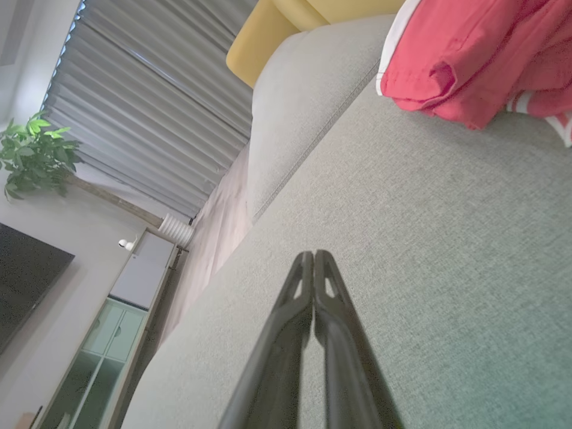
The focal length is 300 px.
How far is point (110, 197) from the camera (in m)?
3.299
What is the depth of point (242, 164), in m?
3.268
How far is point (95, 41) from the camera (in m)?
2.982
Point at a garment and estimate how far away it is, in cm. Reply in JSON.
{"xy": [527, 51], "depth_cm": 12.7}
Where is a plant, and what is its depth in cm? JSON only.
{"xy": [34, 156], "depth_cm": 269.9}
